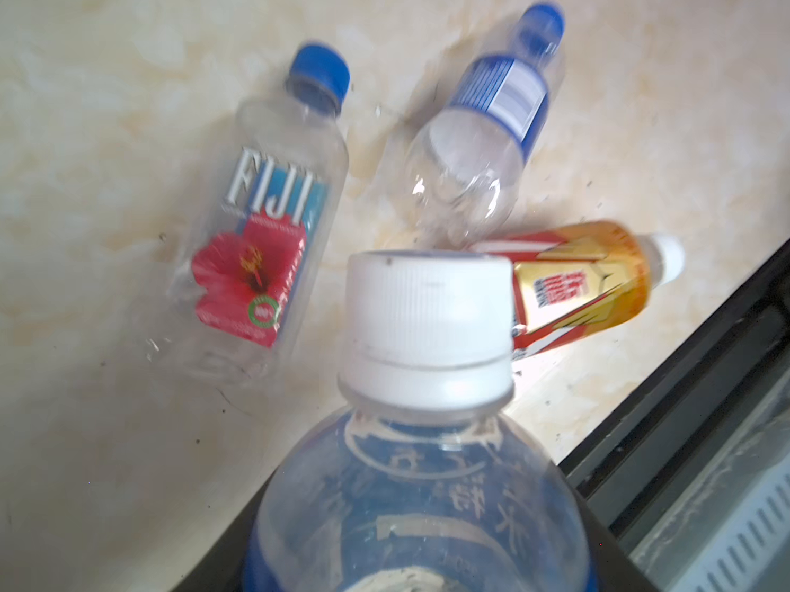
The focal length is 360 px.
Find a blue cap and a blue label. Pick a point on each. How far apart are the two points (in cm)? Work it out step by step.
Blue cap: at (317, 64), depth ~ 18.1 cm
Blue label: at (504, 89), depth ~ 18.2 cm
Gap across the image ~ 9.6 cm
Depth gap = 18.2 - 18.1 = 0.1 cm
Distance = sqrt(gap across the image**2 + depth gap**2) = sqrt(9.6**2 + 0.1**2) = 9.6 cm
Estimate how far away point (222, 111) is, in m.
0.21
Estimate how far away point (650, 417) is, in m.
0.23
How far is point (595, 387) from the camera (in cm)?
23.0
